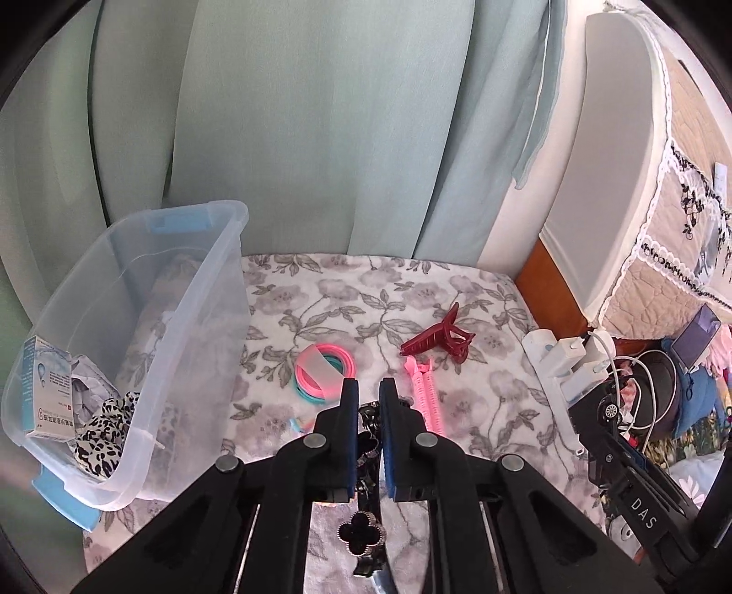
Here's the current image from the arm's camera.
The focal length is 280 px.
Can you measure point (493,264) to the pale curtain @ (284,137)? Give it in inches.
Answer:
16.8 in
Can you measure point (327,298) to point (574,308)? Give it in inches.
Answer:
14.4 in
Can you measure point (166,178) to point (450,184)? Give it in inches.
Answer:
16.0 in
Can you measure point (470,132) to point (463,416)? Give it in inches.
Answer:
13.7 in
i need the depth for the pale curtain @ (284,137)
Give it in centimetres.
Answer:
28.1 cm
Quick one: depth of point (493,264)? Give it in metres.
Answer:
0.497 m
